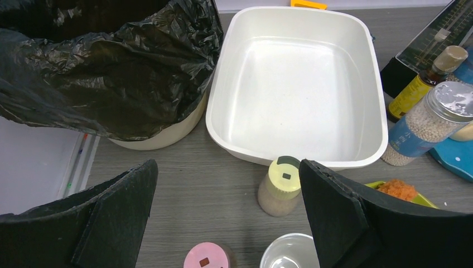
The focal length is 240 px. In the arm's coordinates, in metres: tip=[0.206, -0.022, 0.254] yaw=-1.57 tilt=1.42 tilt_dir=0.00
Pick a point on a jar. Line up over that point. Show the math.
Jar: at (440, 114)
Where the gripper would land: (237, 232)
Error right in the image ≈ 0.255 m
Error up in the image ≈ 0.113 m
Image right, in the arm's axes = (cos(yaw), sin(yaw)) = (cos(-1.57), sin(-1.57)) = (0.001, -1.000)
Image up, in the arm's axes = (-sin(yaw), cos(yaw)) = (1.000, 0.001)
Move = error right * image right + error up * image up = 0.255 * (0.001, -1.000) + 0.113 * (1.000, 0.001) = (0.113, -0.255) m
New position = tip + move = (0.206, -0.022) + (0.113, -0.255) = (0.319, -0.277) m
Length of the move = sqrt(0.113^2 + (-0.255)^2) = 0.279 m
Already lined up (within 0.02 m)? 0.279 >= 0.02, so no
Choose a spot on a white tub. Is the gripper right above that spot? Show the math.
White tub: at (296, 100)
Where the gripper would land: (237, 232)
Error right in the image ≈ 0.119 m
Error up in the image ≈ 0.245 m
Image right, in the arm's axes = (cos(yaw), sin(yaw)) = (cos(-1.57), sin(-1.57)) = (0.001, -1.000)
Image up, in the arm's axes = (-sin(yaw), cos(yaw)) = (1.000, 0.001)
Move = error right * image right + error up * image up = 0.119 * (0.001, -1.000) + 0.245 * (1.000, 0.001) = (0.245, -0.119) m
New position = tip + move = (0.206, -0.022) + (0.245, -0.119) = (0.451, -0.141) m
Length of the move = sqrt(0.245^2 + (-0.119)^2) = 0.272 m
Lined up (within 0.02 m)? 0.272 >= 0.02, so no
